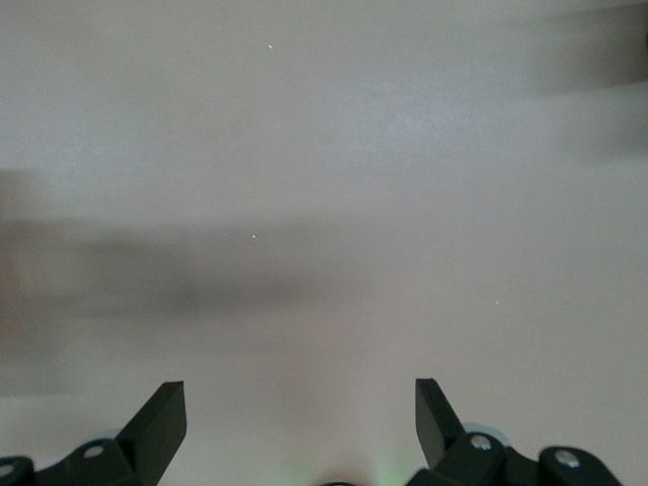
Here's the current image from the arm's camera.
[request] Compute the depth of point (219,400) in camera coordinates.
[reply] Around 0.669 m.
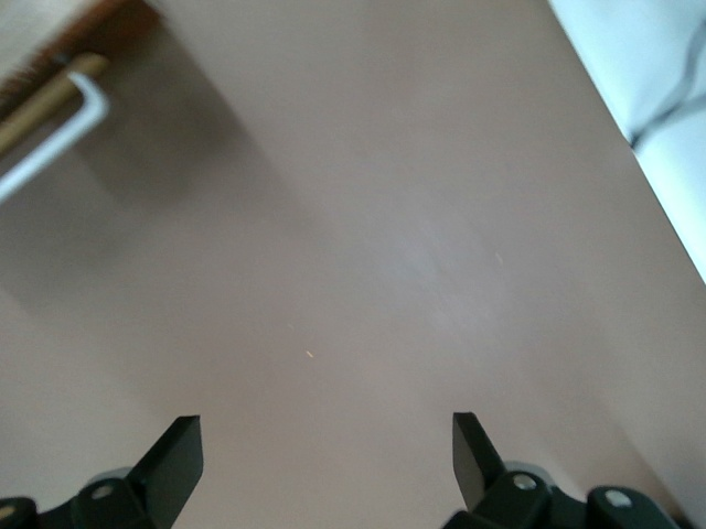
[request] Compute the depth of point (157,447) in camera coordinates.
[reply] Around 0.124 m.
